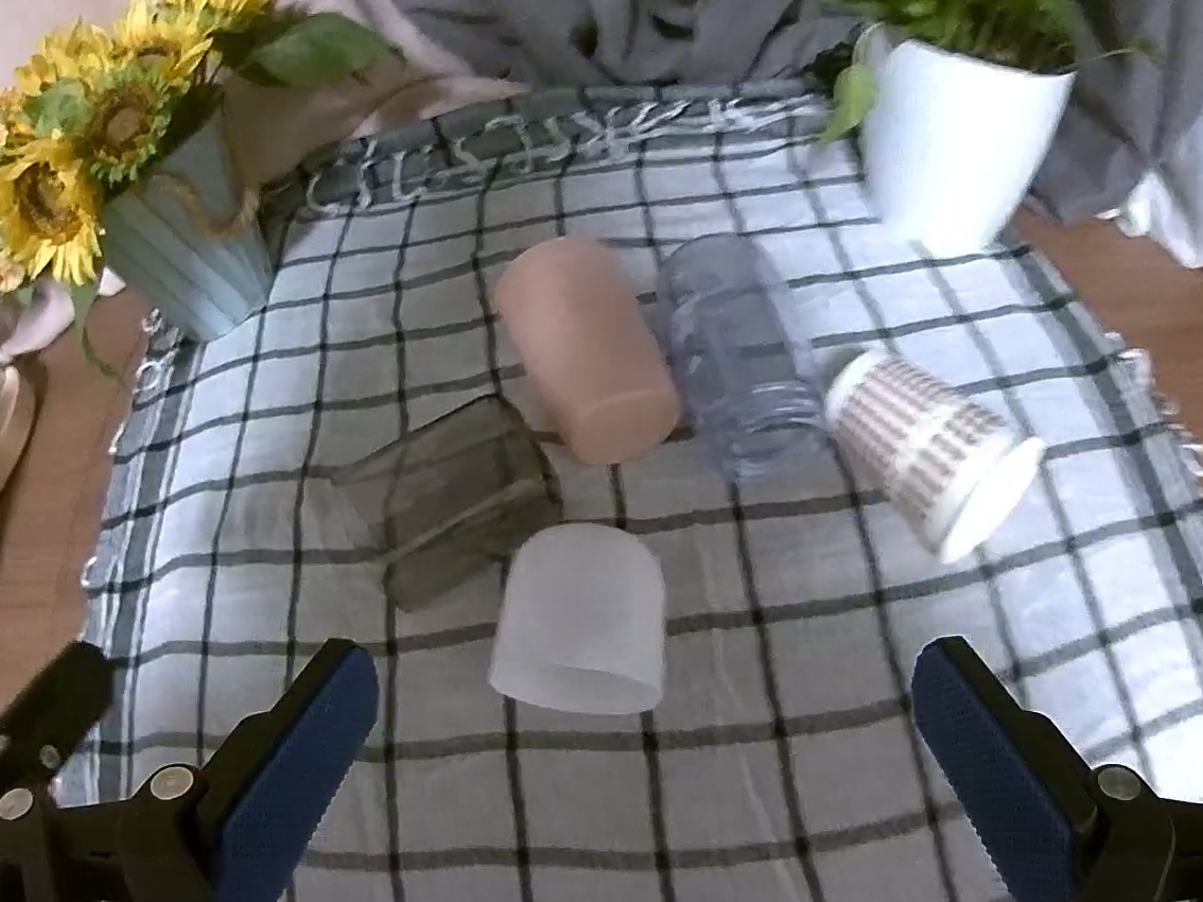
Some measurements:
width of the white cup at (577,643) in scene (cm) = 6.4
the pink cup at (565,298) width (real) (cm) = 6.1
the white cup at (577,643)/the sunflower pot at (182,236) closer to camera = white cup
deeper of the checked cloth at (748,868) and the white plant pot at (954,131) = white plant pot
